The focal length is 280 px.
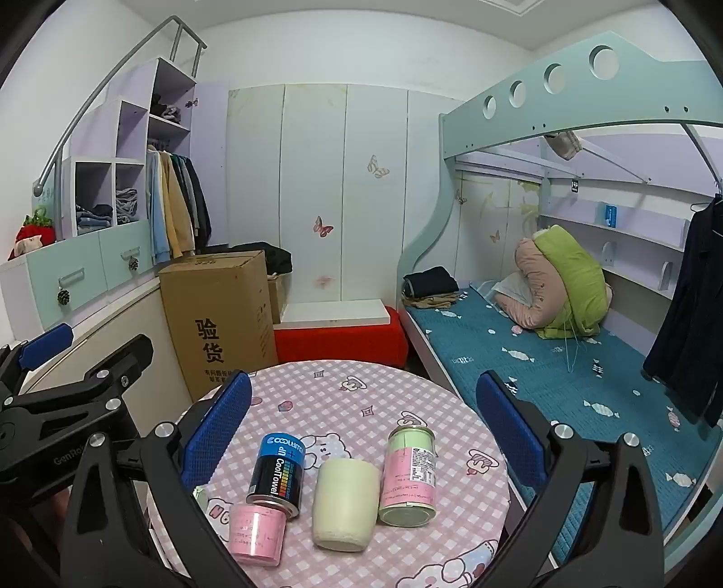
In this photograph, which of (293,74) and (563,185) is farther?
(563,185)

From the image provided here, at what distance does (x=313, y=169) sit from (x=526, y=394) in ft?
5.36

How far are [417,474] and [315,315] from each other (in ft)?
4.71

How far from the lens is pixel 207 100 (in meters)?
1.24

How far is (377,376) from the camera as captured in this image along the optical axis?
1.915 feet

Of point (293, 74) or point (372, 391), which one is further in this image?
point (293, 74)

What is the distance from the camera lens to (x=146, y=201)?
0.99 meters

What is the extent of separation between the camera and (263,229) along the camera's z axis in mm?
1671

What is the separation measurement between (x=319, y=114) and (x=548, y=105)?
132.6 cm

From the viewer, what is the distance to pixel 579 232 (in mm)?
1389

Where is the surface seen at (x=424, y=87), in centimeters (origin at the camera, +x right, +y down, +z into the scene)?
(43.0, -138.7, 146.8)

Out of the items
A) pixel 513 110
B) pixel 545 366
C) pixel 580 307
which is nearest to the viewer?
pixel 513 110

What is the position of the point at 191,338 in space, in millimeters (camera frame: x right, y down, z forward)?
(-775, 201, 1096)

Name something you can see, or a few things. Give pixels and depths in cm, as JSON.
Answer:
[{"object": "cream matte cup", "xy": [346, 502], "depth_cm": 24.1}, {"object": "pink checked round table", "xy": [362, 398], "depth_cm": 51.4}]

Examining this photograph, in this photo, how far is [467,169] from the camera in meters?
1.66

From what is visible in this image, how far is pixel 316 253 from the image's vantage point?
1.77 meters

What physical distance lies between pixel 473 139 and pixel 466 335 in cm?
100.9

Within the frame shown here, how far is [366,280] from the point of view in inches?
73.73
